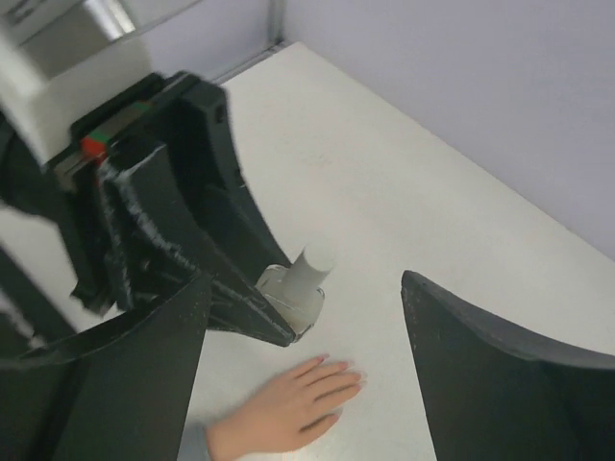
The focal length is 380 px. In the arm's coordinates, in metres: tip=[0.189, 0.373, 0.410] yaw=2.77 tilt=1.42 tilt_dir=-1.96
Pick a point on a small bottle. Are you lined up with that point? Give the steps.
Small bottle: pixel (291, 290)
Spot straight below the gripper: (294, 310)
Error right in the image ≈ -0.003 m
Error up in the image ≈ 0.007 m
Image right, in the arm's axes = (cos(yaw), sin(yaw)) = (cos(2.77), sin(2.77)) = (-0.932, 0.363)
Image up, in the arm's axes = (-sin(yaw), cos(yaw)) = (-0.363, -0.932)
Move = error right * image right + error up * image up = -0.003 * (-0.932, 0.363) + 0.007 * (-0.363, -0.932) = (0.000, -0.008) m
Target = tip + move = (0.189, 0.373) + (0.000, -0.008) = (0.189, 0.365) m
Length of the move = sqrt(0.000^2 + (-0.008)^2) = 0.008 m
Lined up (within 0.02 m)? 0.008 < 0.02, so yes
